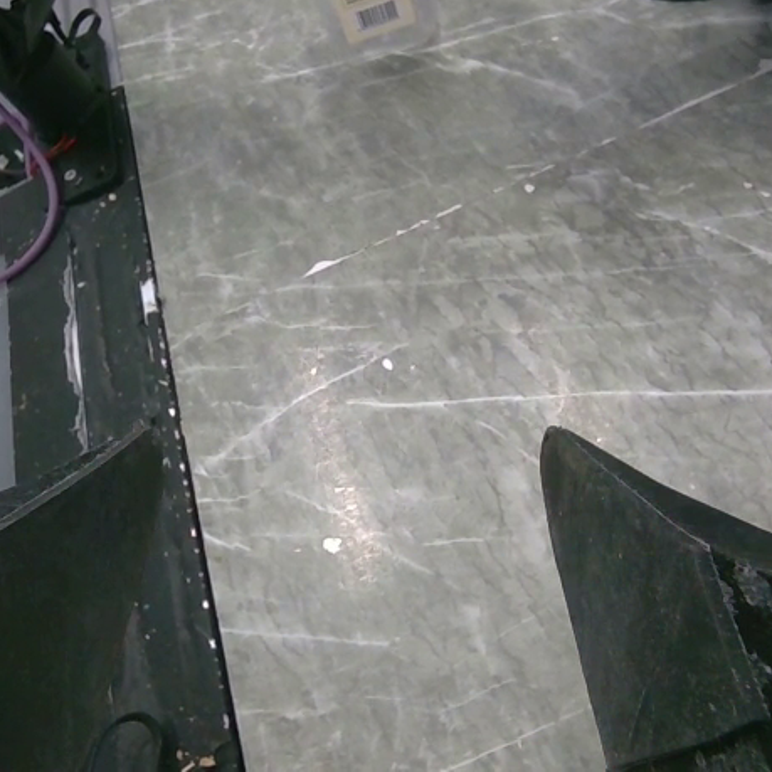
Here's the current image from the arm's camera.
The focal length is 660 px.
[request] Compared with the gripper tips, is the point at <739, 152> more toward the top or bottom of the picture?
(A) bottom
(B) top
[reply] B
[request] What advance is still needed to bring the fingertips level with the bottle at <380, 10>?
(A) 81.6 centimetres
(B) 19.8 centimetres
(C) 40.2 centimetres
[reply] C
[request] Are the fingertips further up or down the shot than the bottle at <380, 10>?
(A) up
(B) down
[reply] B
